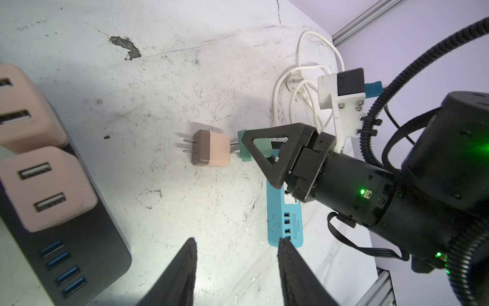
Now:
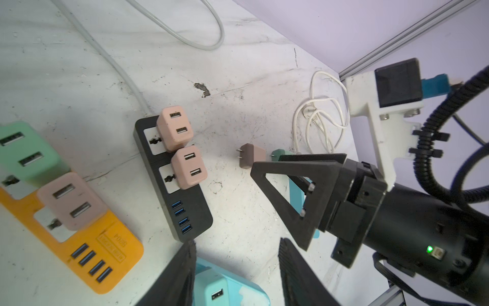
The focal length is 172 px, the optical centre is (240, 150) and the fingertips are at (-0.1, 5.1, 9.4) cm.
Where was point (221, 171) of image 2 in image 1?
[161, 173]
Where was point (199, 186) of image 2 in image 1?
[102, 207]
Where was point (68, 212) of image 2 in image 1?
out of view
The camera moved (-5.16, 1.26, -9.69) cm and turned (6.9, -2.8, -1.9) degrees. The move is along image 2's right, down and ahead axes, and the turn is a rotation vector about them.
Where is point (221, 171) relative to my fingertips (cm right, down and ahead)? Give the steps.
Same point in image 1: (161, 173)
Lens distortion: small
Corrected for the turn = (161, 173) rotated by (-6.9, 2.8, 1.9) degrees = (168, 191)
Disparity in x = 168 - 221 = -53 px
Pixels from centre = 168 - 240 = -72 px
Depth = (focal length * move right - pixels from centre * move ahead) / disparity = (172 * (-5.16) - (-72) * (-9.69)) / (-53) = (-887.52 - 697.68) / (-53) = -1585.2 / (-53) = 29.9 cm
Right of the camera: about -3.4 cm
Down from the camera: about 3.4 cm
Offset = (right, down, depth) - fingertips = (-3.4, 3.4, 29.9) - (-0.1, 5.1, 9.4) = (-3.3, -1.7, 20.5) cm
Would the fingertips close on that exact spot? no
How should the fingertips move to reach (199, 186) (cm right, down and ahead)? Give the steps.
Same point in image 1: (102, 207)
Lens distortion: small
Corrected for the turn = (102, 207) rotated by (-6.9, 2.8, 1.9) degrees = (107, 224)
Disparity in x = 107 - 199 = -92 px
Pixels from centre = 107 - 240 = -133 px
Depth = (focal length * move right - pixels from centre * move ahead) / disparity = (172 * (-5.16) - (-133) * (-9.69)) / (-92) = (-887.52 - 1288.77) / (-92) = -2176.29 / (-92) = 23.7 cm
Right of the camera: about -5.8 cm
Down from the camera: about 4.6 cm
Offset = (right, down, depth) - fingertips = (-5.8, 4.6, 23.7) - (-0.1, 5.1, 9.4) = (-5.7, -0.5, 14.3) cm
Would the fingertips close on that exact spot? no
